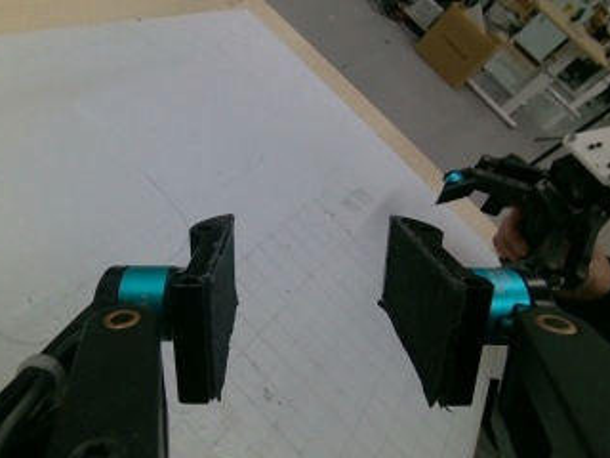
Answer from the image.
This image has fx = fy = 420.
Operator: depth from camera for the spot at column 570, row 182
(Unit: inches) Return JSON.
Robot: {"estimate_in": 14.7}
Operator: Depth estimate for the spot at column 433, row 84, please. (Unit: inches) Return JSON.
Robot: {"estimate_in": 113.0}
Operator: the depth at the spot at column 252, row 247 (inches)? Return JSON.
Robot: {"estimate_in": 13.2}
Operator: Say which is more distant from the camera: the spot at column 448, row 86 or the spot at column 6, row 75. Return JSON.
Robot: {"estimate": "spot at column 448, row 86"}
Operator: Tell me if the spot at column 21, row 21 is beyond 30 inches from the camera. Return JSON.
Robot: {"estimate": false}
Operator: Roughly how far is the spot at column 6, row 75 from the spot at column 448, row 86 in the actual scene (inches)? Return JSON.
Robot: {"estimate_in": 123.7}
